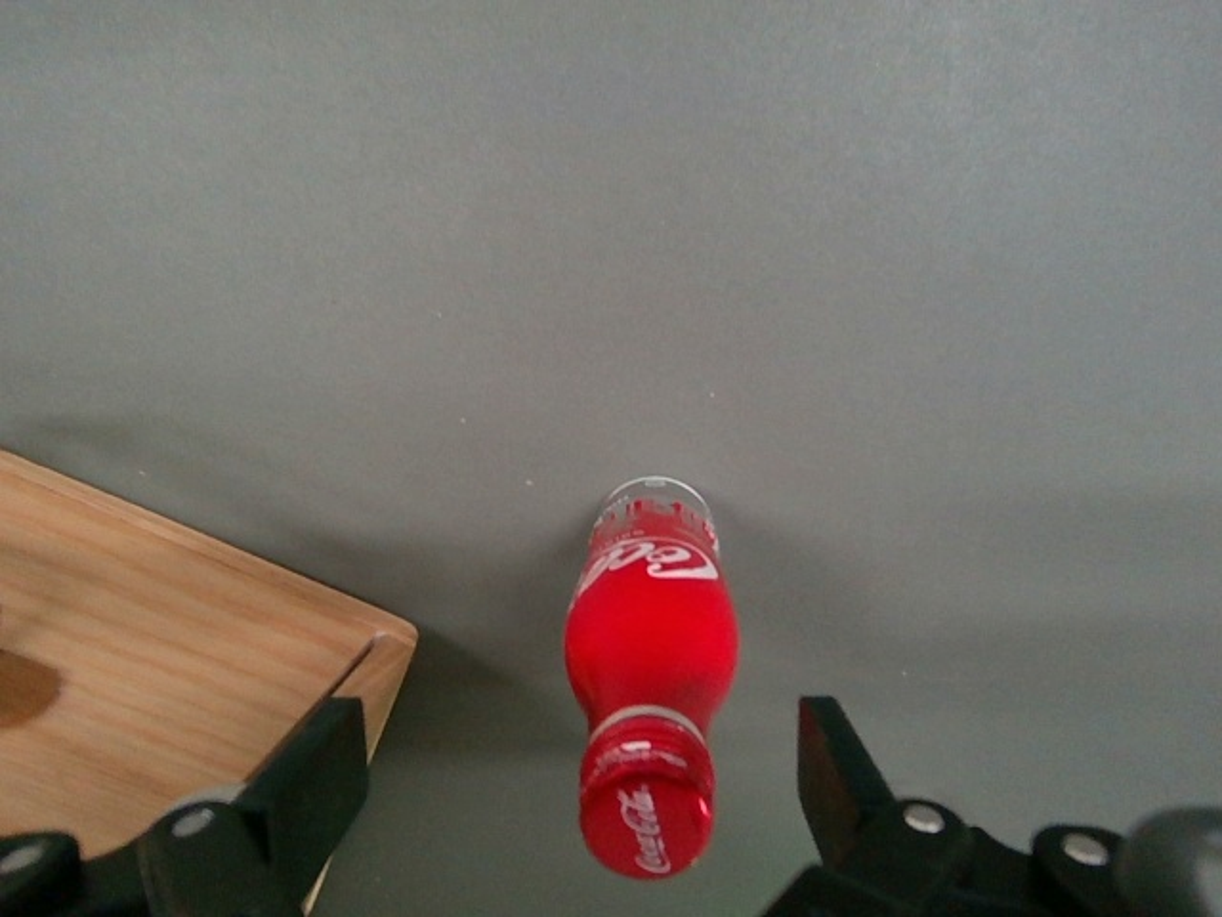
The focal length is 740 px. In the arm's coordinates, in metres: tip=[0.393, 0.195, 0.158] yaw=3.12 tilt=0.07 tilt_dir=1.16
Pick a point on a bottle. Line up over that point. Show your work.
Bottle: at (650, 671)
Spot straight below the gripper: (591, 612)
Offset right in the picture: about 0.016 m
Offset up in the picture: about -0.007 m
Picture right, in the arm's axes = (cos(yaw), sin(yaw)) = (cos(3.12), sin(3.12)) = (-1.000, 0.022)
Picture up, in the arm's axes = (-sin(yaw), cos(yaw)) = (-0.022, -1.000)
Move = offset right * picture right + offset up * picture up = 0.016 * (-1.000, 0.022) + (-0.007) * (-0.022, -1.000) = (-0.016, 0.007) m
Target = tip + move = (0.393, 0.195) + (-0.016, 0.007) = (0.377, 0.202) m
Length of the move = sqrt((-0.016)^2 + 0.007^2) = 0.017 m
Lined up before the move (within 0.02 m)? 0.017 < 0.02, so yes
